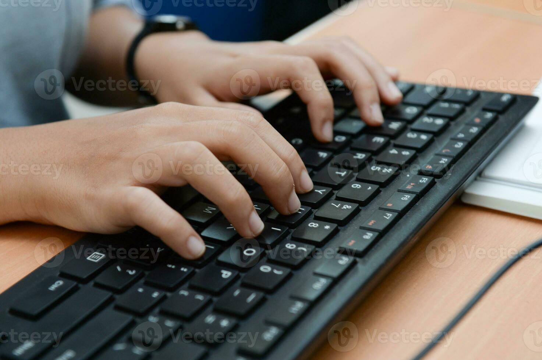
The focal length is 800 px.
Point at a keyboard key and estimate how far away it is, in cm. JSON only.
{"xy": [42, 297], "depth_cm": 26.1}
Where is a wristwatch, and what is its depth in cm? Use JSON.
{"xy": [146, 31], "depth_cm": 44.5}
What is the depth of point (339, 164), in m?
0.32
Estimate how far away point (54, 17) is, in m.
0.43
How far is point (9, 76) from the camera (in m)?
0.42
